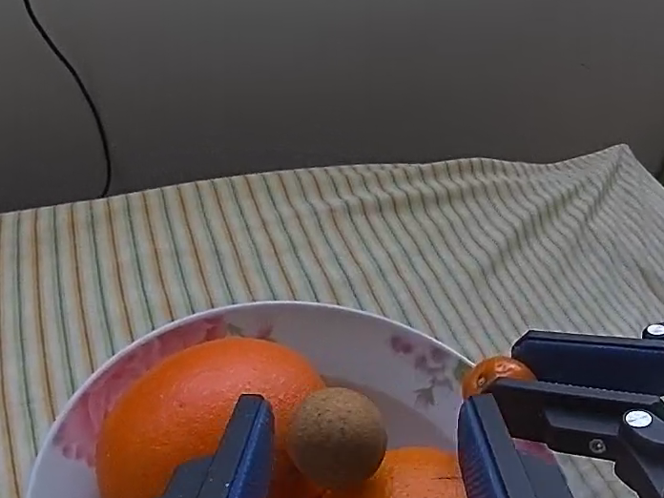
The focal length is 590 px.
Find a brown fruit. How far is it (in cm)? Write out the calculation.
Pixel: (338, 441)
Opposite edges: (302, 402), (372, 472)
Apparent span = √((372 − 302)² + (472 − 402)²) = 99 px
Real span ≈ 2.1 cm
Depth = focal length × real span / apparent span = 590 × 2.1 / 99 = 12.5 cm
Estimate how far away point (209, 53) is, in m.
0.42
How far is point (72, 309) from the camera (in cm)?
22.8
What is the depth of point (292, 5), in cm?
41.9
